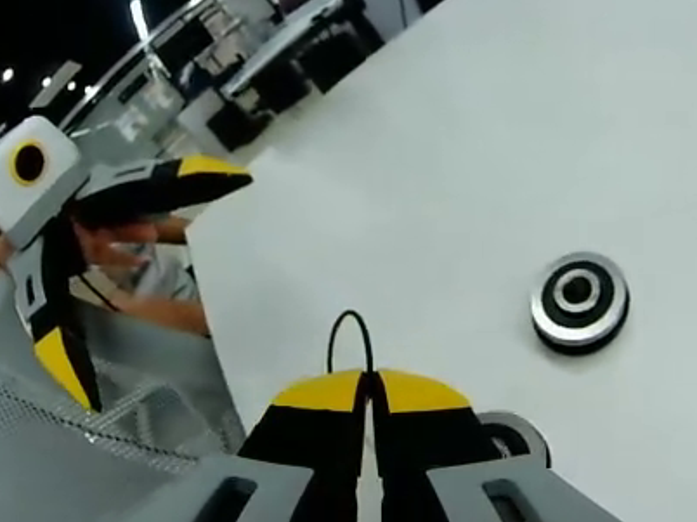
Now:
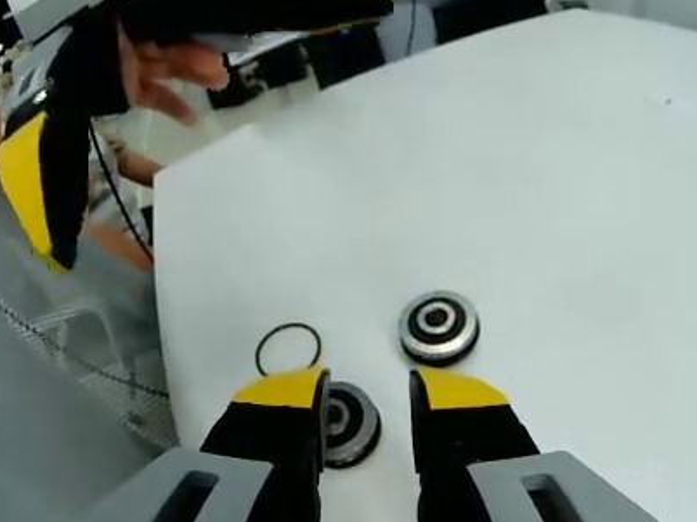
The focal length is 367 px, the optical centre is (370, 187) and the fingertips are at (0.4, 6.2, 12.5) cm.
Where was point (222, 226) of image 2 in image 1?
[269, 264]
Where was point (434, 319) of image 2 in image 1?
[574, 294]
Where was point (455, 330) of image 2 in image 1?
[606, 299]
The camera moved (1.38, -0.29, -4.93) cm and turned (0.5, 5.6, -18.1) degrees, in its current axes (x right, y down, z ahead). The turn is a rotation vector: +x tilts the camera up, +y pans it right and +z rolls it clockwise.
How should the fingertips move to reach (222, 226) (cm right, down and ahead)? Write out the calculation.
In image 1: (269, 264)
Lens distortion: too large to triangulate
Estimated depth ~ 33.9 cm
Right of the camera ~ -14.5 cm
Down from the camera ~ 3.8 cm
From the fingertips = (right, down, depth) - fingertips = (-14.5, 3.8, 33.9) - (0.4, 6.2, 12.5) = (-14.9, -2.4, 21.4) cm
If I closed now, would that point be between the fingertips? no
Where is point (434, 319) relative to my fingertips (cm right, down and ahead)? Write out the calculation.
In image 1: (574, 294)
Lens distortion: too large to triangulate
Estimated depth ~ 18.1 cm
Right of the camera ~ 3.3 cm
Down from the camera ~ 6.9 cm
From the fingertips = (right, down, depth) - fingertips = (3.3, 6.9, 18.1) - (0.4, 6.2, 12.5) = (2.9, 0.7, 5.6) cm
If I closed now, would that point be between the fingertips? no
